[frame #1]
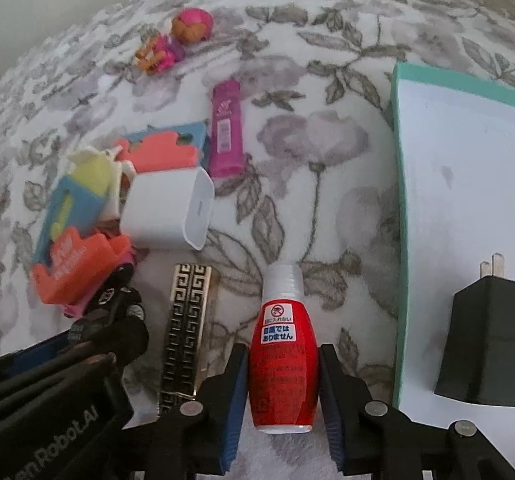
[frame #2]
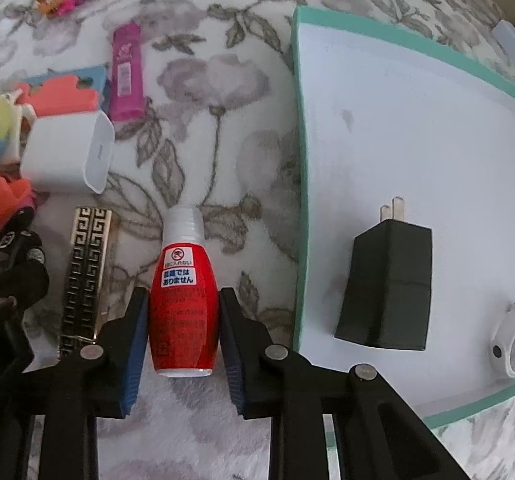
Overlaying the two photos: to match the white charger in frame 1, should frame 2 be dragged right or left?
Right.
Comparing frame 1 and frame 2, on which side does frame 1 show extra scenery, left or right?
Left.
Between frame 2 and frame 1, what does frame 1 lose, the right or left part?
Right.
